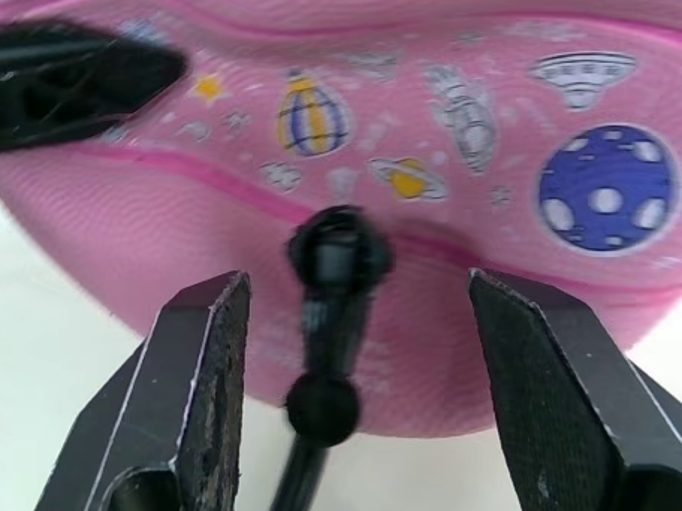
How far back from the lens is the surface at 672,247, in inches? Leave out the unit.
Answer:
3.9
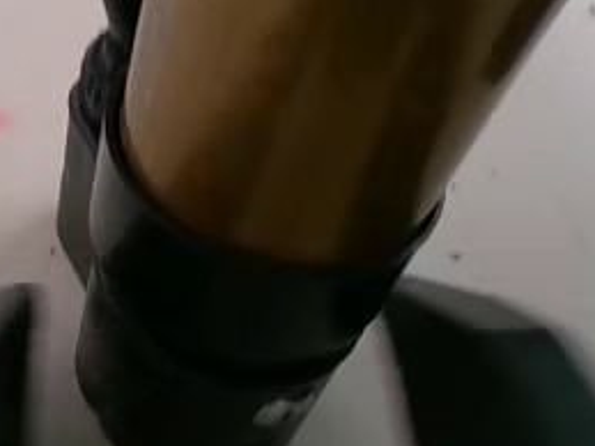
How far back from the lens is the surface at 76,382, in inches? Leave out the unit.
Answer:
3.8
